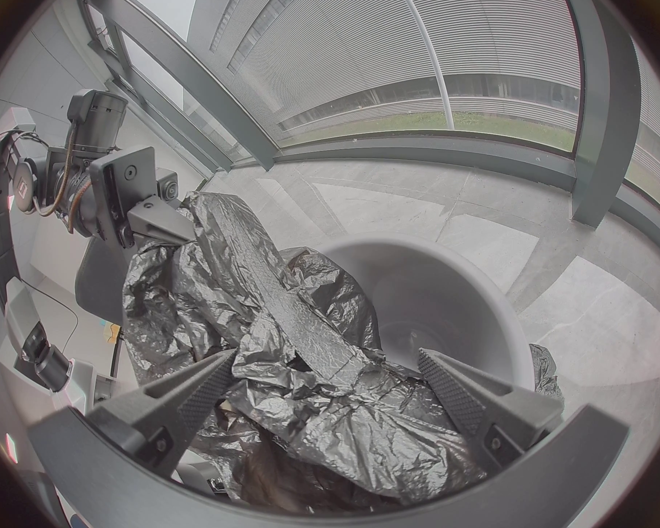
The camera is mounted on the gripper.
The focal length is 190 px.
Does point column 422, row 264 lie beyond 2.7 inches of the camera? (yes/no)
Yes
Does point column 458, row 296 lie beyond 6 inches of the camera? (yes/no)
No
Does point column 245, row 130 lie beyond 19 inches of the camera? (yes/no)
Yes
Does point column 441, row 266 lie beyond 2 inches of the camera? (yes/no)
Yes
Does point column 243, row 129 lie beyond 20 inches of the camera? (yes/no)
Yes
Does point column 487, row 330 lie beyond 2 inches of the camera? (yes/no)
Yes
